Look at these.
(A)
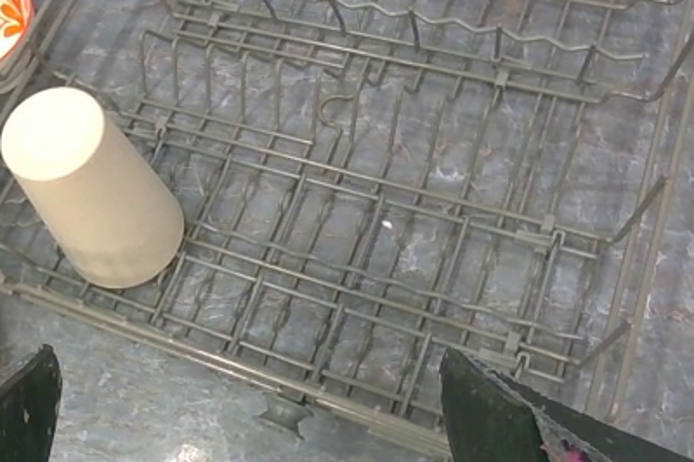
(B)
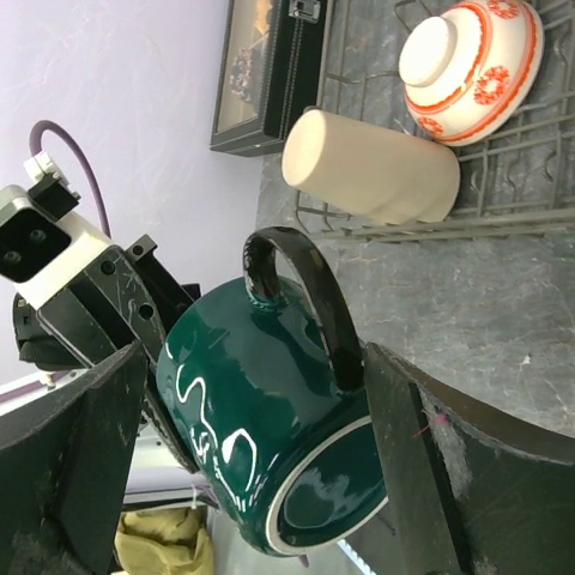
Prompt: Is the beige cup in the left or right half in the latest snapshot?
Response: right

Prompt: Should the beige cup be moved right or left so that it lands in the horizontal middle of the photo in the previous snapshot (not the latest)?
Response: right

